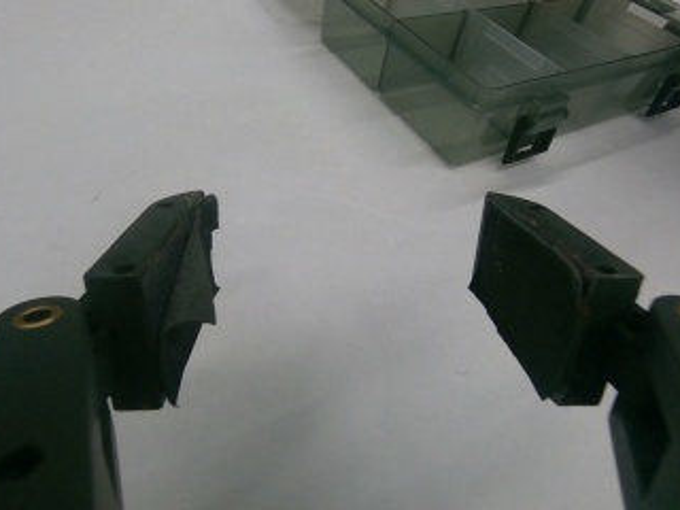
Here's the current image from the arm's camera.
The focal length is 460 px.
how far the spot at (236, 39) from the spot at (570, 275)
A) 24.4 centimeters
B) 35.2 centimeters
A
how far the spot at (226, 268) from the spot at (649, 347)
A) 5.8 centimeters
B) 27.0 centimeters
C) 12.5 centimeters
C
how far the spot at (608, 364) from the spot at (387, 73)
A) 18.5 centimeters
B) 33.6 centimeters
A
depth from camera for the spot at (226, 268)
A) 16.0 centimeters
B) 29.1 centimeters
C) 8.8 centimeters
A
